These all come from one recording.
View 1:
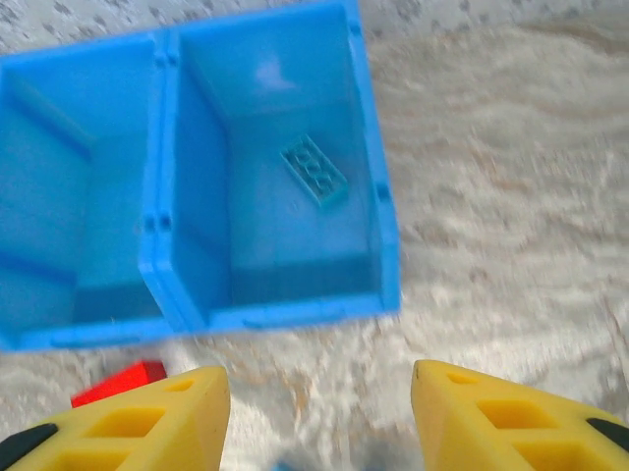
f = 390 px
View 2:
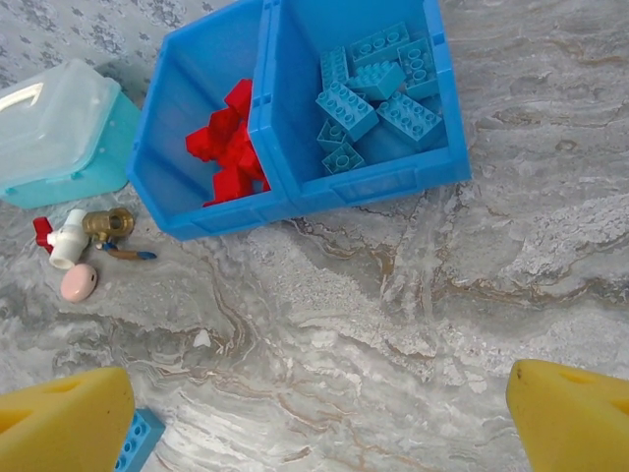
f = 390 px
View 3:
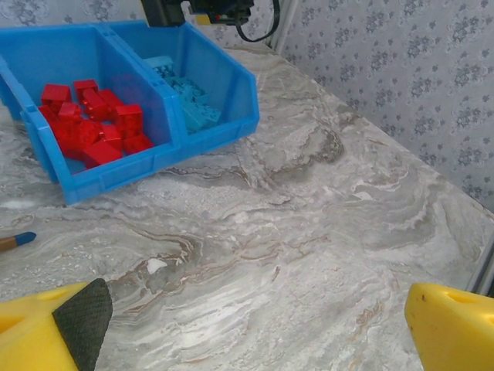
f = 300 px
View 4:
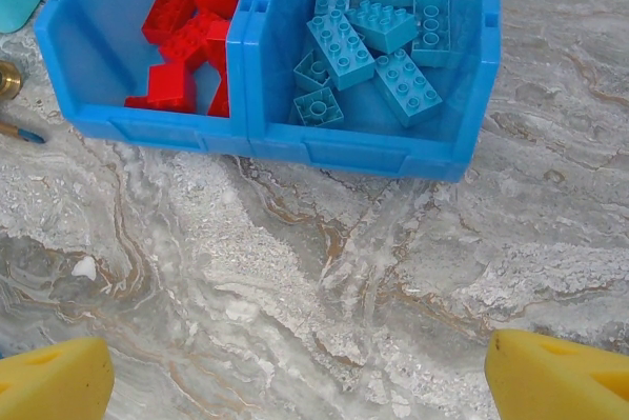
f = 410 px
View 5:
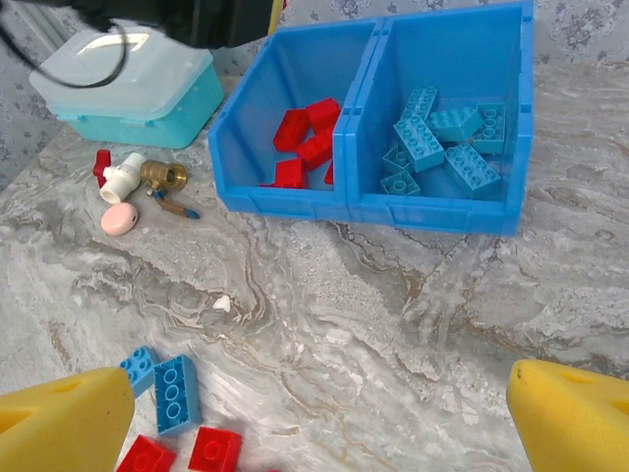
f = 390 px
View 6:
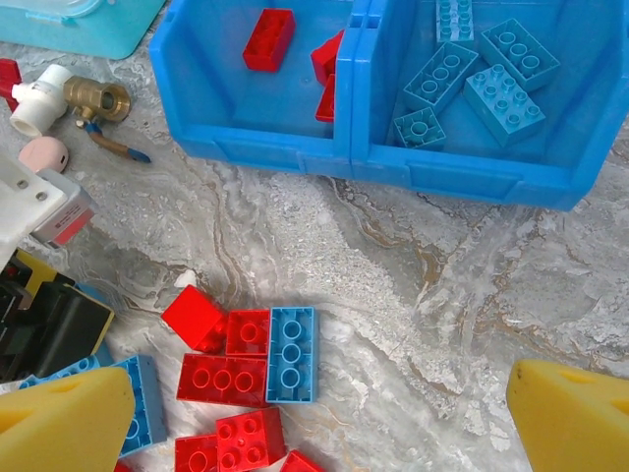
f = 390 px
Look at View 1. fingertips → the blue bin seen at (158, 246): 18.4cm
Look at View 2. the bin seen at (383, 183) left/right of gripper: Right
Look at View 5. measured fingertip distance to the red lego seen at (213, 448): 26.9cm
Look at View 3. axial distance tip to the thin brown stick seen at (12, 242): 18.6cm
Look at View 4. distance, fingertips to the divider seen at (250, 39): 21.1cm
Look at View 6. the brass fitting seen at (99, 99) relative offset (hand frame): 21.5cm to the left, then 3.5cm up, then 33.1cm forward
